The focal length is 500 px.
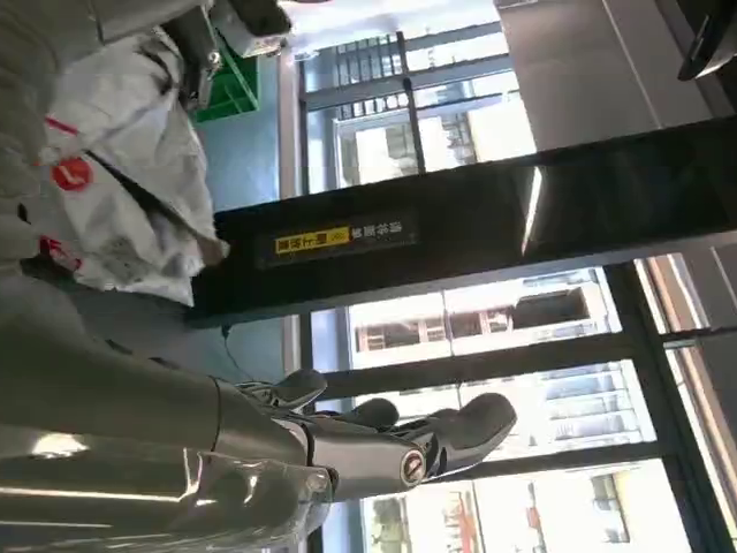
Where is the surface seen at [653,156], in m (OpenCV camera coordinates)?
(0.324, -0.137, 0.555)

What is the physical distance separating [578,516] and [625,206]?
8.291 ft

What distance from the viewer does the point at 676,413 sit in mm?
2361

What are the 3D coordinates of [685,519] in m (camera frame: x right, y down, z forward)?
(1.446, 1.106, 2.200)

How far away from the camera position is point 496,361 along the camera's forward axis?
2905 mm

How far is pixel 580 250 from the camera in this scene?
0.531 metres

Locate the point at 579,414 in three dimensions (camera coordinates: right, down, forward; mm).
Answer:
(1179, 768, 2731)

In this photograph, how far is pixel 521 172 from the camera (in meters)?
0.581

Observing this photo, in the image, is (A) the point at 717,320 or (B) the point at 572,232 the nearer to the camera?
(B) the point at 572,232

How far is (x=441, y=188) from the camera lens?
59.3 centimetres

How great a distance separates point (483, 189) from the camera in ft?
1.907

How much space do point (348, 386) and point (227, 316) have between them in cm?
269.6

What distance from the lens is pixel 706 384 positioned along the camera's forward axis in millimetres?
2393

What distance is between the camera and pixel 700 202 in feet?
1.712

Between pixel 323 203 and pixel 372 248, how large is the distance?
92 millimetres

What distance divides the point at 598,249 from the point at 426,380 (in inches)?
101.57

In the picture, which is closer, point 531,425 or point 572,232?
point 572,232

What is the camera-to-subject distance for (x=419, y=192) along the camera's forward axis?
1.958 ft

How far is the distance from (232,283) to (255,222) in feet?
0.275

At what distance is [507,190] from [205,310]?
384 mm

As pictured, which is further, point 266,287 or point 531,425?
point 531,425
